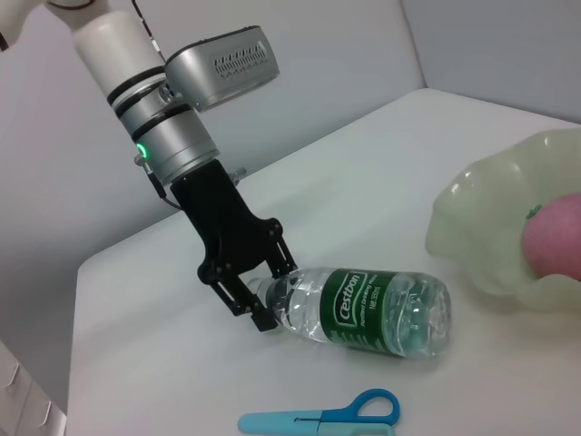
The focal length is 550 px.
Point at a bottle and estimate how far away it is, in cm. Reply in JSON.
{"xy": [396, 313], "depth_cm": 37.9}
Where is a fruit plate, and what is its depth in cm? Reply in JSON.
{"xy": [478, 217], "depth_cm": 47.6}
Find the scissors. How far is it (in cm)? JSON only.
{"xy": [343, 421], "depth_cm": 37.3}
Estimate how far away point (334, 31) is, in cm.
82.0
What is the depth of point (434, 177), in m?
0.62
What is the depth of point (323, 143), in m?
0.85
